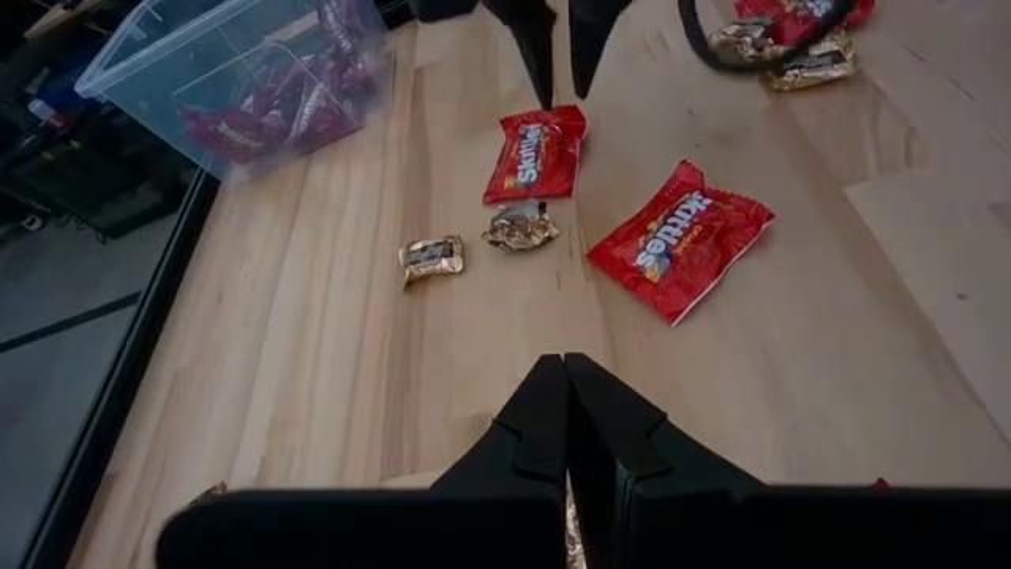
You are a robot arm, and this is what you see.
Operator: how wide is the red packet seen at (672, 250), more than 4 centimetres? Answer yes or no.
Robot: Yes
